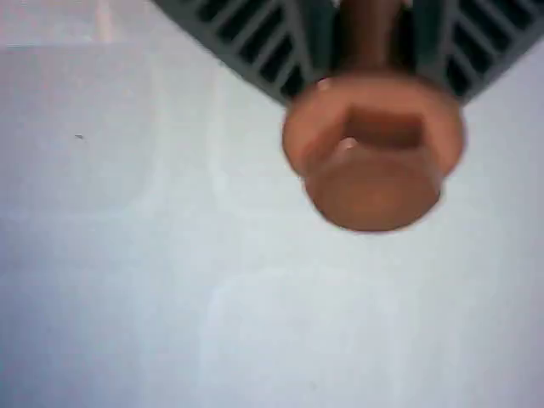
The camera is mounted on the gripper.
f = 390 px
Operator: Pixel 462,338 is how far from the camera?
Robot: It's about 26.6 cm away.
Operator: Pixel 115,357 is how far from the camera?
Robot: It's about 27.6 cm away.
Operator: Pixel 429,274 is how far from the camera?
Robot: It's about 25.3 cm away.
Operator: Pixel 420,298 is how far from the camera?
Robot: It's about 25.8 cm away.
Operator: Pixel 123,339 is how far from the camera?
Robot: It's about 27.2 cm away.
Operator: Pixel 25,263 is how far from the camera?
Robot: It's about 25.6 cm away.
